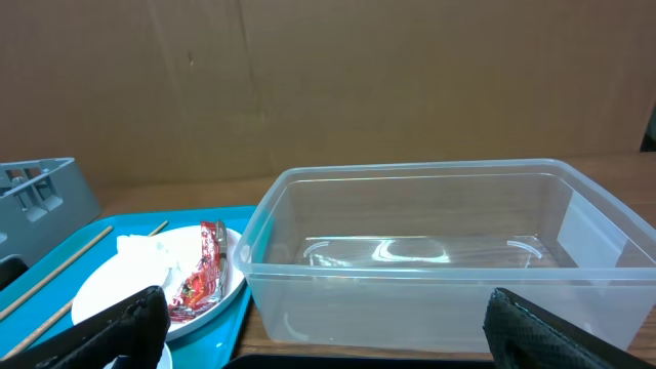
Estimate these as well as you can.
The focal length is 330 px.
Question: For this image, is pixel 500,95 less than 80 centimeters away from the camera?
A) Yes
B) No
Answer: A) Yes

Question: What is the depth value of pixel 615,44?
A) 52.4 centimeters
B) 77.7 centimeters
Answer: A) 52.4 centimeters

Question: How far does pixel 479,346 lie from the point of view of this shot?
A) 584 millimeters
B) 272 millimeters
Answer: B) 272 millimeters

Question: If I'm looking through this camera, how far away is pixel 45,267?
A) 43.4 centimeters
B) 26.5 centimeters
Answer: A) 43.4 centimeters

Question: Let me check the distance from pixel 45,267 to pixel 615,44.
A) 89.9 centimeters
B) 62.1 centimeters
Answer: A) 89.9 centimeters

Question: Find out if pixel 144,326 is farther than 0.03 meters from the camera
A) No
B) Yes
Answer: B) Yes

